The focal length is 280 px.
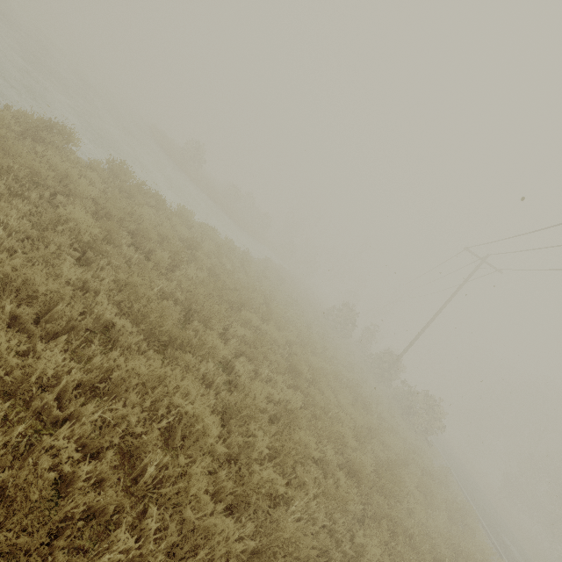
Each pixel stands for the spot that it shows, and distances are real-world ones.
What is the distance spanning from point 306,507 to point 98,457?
3.10 metres

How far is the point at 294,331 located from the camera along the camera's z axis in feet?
37.9

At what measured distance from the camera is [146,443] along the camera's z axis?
3.14 metres

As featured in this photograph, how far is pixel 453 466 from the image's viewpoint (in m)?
20.4

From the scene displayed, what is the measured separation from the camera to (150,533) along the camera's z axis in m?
2.46

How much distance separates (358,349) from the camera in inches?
1026

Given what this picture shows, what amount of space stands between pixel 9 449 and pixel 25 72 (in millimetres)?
14289

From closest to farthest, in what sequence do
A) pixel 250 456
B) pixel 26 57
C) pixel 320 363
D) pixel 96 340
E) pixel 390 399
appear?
pixel 96 340 < pixel 250 456 < pixel 320 363 < pixel 26 57 < pixel 390 399

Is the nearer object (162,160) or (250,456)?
(250,456)

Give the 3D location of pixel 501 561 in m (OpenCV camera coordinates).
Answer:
(9.03, 11.47, 11.48)

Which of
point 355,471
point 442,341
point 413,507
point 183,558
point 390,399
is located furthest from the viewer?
point 442,341

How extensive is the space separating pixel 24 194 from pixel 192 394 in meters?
4.27

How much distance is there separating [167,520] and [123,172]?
8.86 metres

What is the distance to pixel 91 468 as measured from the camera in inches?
101

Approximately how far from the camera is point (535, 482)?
27672 mm

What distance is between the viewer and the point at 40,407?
272cm

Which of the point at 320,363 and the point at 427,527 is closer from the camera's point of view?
the point at 427,527

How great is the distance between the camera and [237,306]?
8453 mm

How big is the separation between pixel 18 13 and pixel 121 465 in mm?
28400

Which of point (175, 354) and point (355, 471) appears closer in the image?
point (175, 354)
